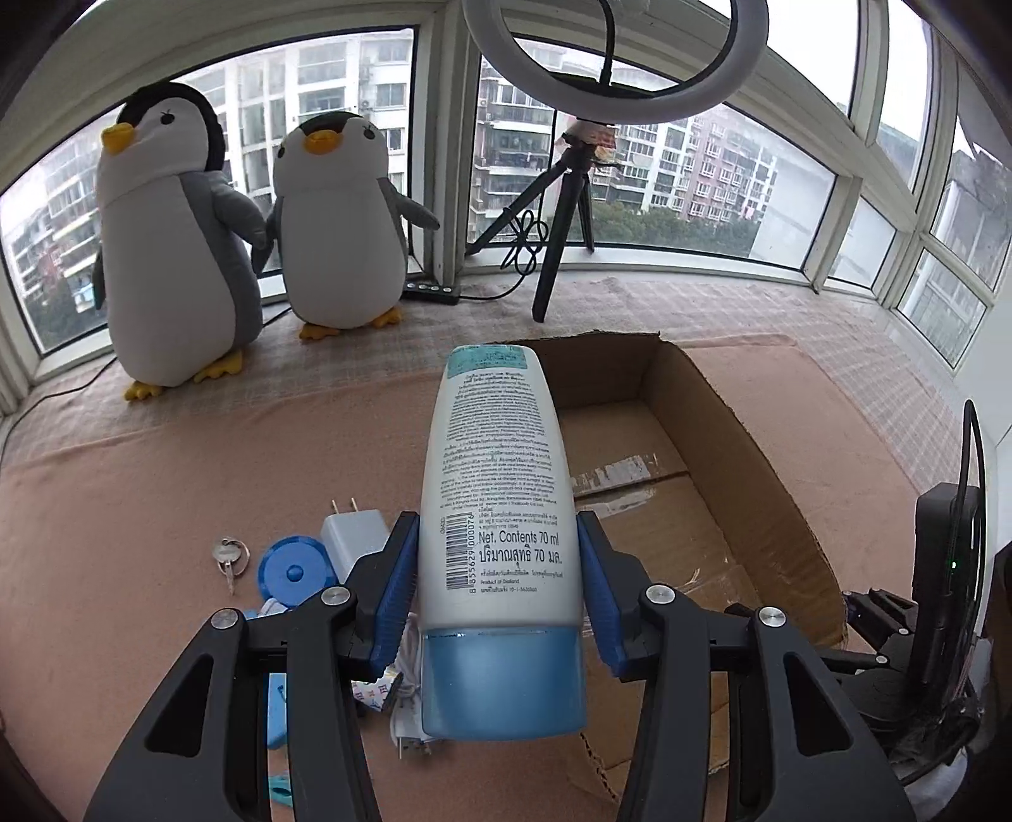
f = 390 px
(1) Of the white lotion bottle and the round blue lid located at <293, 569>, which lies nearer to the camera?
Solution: white lotion bottle
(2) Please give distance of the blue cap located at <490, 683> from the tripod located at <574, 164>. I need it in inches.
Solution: 16.5
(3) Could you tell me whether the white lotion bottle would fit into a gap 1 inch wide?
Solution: nope
